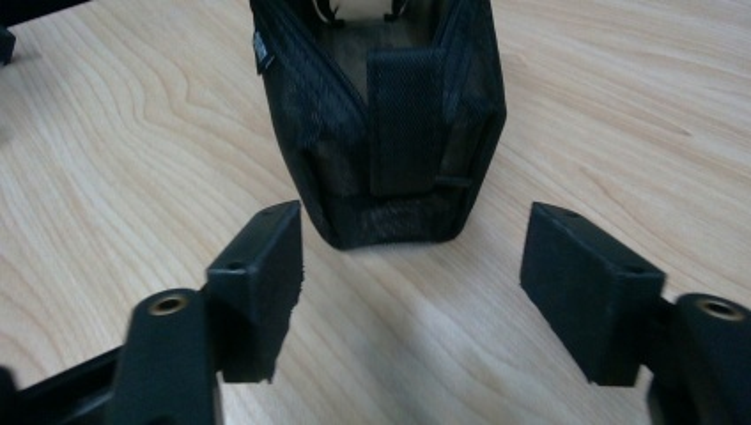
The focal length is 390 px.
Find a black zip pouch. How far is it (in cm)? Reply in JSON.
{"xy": [385, 85], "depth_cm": 9.1}
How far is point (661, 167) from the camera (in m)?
0.175
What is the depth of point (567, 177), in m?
0.174
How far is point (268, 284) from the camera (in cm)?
7.2
